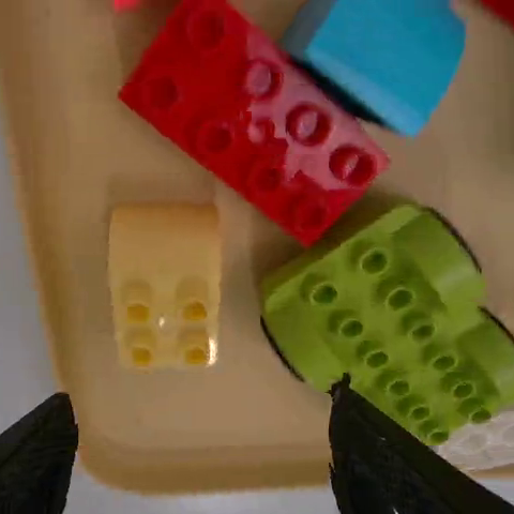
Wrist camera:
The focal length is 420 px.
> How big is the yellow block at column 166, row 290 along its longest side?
5.3 centimetres
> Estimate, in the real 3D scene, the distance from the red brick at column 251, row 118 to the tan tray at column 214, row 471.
15.4 centimetres
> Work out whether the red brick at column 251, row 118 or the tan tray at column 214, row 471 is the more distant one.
The tan tray
